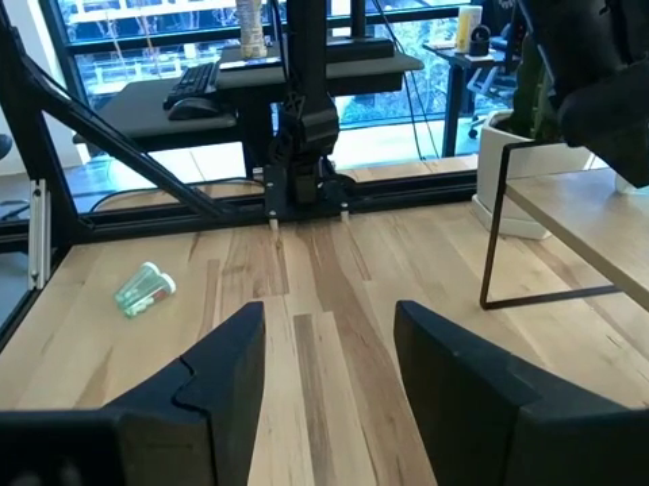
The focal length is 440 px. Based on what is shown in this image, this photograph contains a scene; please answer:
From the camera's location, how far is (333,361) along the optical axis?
42.1 cm

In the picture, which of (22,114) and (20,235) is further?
(20,235)

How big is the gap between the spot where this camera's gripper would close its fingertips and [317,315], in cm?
37.5

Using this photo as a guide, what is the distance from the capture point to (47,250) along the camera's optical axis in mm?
570

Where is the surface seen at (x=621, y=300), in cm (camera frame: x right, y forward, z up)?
(31.4, 48.3, -6.1)

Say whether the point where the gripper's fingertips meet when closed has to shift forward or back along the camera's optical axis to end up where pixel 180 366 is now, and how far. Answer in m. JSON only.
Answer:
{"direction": "back", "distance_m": 0.040}

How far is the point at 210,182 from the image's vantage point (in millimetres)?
790

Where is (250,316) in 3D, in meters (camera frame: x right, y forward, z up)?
(-0.016, 0.095, -0.016)

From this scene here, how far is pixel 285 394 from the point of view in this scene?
0.387 metres

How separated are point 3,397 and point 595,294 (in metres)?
0.609

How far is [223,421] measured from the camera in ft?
0.211

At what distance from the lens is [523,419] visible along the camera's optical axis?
0.059 metres

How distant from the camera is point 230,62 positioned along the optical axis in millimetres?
1071

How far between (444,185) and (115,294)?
1.711ft

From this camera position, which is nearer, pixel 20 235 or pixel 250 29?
pixel 20 235

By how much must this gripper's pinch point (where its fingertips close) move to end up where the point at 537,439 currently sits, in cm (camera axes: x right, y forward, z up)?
(2.4, -5.3, -0.7)

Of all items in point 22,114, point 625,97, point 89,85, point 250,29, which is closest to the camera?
point 625,97

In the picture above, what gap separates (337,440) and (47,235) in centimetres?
48.3

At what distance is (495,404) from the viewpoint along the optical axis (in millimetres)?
65

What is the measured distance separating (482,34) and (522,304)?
2102mm

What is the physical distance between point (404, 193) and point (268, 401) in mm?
428

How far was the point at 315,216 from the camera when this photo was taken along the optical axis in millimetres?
661

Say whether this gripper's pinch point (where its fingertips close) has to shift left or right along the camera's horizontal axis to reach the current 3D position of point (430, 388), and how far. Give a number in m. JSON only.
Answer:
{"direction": "right", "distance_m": 0.017}

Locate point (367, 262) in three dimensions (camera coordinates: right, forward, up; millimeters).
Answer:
(53, 562, -25)

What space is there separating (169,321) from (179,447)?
462mm

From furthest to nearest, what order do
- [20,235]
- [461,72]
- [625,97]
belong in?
[461,72] > [20,235] > [625,97]

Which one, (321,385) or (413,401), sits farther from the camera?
(321,385)
